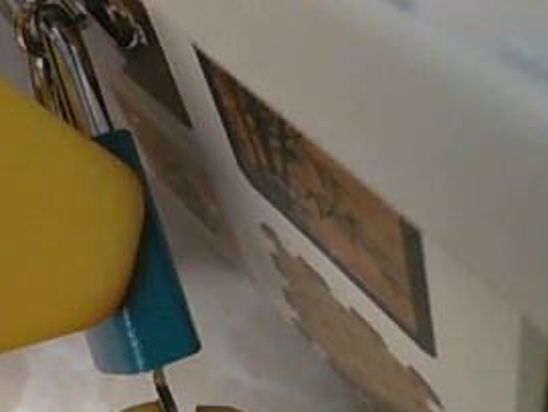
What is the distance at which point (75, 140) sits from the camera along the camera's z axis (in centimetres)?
7.0

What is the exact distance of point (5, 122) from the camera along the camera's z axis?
6.3cm

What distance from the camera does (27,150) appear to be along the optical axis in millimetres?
66

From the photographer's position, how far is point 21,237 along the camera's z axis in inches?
2.59

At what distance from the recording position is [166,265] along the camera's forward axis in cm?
8.2

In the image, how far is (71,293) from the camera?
0.071 metres

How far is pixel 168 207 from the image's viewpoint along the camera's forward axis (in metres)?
0.154

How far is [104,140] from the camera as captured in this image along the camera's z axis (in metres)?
0.085

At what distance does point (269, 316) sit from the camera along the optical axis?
0.137m
